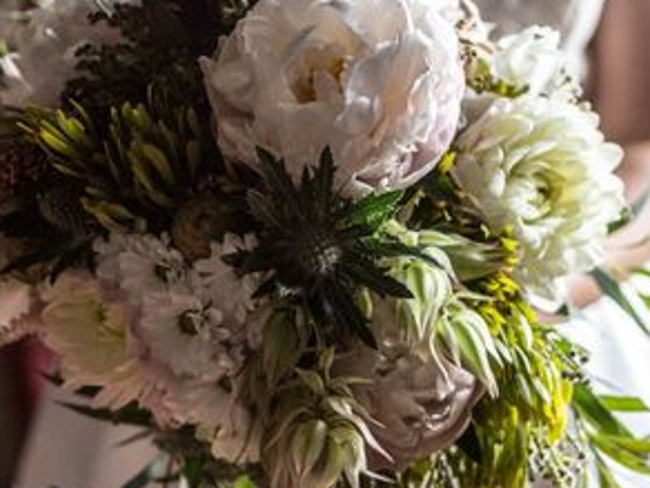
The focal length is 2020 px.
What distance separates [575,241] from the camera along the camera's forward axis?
1.24 meters

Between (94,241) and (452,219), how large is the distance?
8.5 inches

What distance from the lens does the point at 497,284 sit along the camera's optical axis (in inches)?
47.8

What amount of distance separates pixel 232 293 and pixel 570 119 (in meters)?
0.24

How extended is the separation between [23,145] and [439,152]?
0.27 metres

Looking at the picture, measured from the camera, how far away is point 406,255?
115 cm

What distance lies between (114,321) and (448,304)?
0.20 meters

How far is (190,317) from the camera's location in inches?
45.4

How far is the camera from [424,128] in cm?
115

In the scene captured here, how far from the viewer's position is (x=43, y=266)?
125 cm

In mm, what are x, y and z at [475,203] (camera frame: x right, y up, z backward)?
(90, 24, -1212)

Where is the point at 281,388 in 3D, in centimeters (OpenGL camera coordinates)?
(-2, -8, -115)

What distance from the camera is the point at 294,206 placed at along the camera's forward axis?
45.1 inches

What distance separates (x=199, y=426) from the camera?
1208mm

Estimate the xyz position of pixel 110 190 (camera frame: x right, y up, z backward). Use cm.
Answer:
(-13, 3, -120)

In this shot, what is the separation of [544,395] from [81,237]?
0.96ft

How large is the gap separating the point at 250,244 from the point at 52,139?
140 mm

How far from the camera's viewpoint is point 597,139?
1240 millimetres

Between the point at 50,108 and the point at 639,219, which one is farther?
the point at 639,219

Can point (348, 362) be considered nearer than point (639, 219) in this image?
Yes
